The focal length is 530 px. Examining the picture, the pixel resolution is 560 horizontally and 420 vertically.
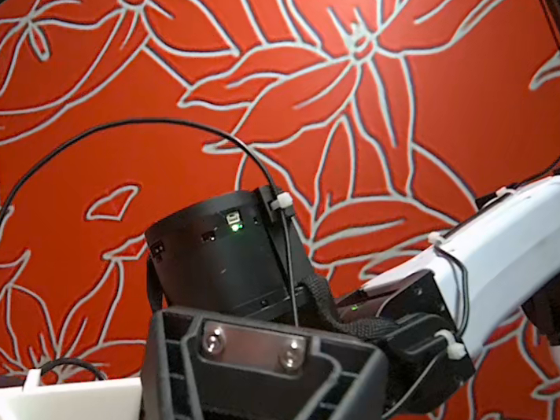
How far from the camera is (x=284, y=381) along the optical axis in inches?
5.96

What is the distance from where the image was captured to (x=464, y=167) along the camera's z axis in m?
0.729

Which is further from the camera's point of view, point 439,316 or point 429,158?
point 429,158

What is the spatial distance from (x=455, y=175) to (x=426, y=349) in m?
0.487

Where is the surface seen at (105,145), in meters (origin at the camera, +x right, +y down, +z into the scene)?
(-0.252, -0.086, 0.744)

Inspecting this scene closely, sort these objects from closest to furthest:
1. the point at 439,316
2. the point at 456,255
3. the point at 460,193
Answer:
the point at 439,316 → the point at 456,255 → the point at 460,193

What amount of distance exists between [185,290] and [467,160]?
22.24 inches

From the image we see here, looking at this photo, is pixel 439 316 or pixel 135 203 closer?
pixel 439 316

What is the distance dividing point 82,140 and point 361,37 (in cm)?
39.1

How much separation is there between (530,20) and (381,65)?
16.9cm

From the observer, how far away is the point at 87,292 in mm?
744

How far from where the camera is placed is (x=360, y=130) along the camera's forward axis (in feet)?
2.408

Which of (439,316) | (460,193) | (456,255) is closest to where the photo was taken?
(439,316)

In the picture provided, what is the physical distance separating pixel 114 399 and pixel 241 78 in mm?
617

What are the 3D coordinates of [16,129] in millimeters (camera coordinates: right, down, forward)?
(-389, -114, 741)

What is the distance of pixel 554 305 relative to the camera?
18.55 inches

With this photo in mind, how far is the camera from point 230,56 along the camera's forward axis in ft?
2.427

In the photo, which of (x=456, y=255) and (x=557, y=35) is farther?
(x=557, y=35)

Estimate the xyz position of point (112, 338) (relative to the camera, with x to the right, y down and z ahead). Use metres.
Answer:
(-0.248, 0.177, 0.737)

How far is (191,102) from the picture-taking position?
739mm

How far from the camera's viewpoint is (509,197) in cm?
40.7

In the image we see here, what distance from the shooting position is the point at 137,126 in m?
0.744

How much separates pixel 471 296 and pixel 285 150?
1.457 ft
